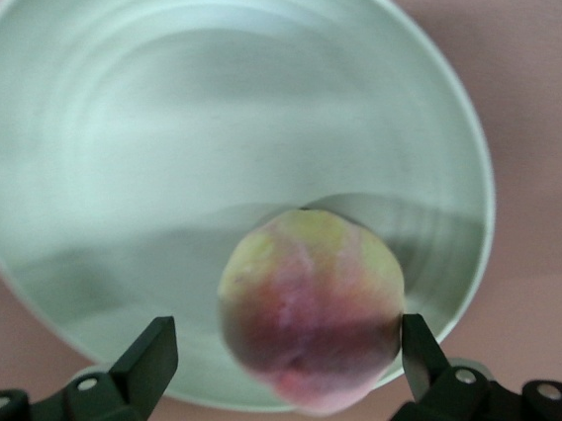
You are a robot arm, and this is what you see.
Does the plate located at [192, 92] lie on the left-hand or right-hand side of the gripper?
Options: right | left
left
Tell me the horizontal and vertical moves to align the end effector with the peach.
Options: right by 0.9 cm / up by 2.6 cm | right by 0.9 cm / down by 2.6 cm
right by 0.9 cm / up by 2.6 cm
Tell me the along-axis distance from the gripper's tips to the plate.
0.6 cm.
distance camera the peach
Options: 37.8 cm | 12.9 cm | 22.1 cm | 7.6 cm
12.9 cm
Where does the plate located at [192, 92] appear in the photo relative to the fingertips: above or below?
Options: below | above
above
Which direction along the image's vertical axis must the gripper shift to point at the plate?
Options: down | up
up
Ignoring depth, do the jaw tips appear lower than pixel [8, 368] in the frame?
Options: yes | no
no
